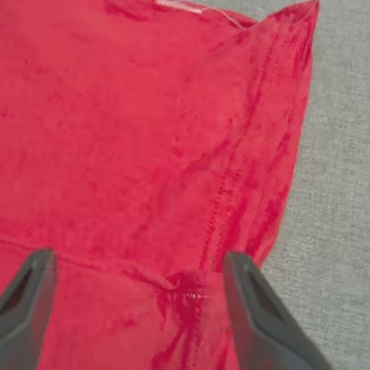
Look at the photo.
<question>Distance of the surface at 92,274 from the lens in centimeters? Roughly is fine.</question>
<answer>16</answer>
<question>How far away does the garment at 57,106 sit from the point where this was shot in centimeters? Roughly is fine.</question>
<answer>21</answer>
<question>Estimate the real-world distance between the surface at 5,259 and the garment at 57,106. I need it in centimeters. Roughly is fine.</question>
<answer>8</answer>
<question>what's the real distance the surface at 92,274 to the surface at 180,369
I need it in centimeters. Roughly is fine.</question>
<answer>5</answer>
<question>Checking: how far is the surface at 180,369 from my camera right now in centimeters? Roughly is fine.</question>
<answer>15</answer>
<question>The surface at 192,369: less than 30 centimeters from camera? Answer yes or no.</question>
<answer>Yes.</answer>
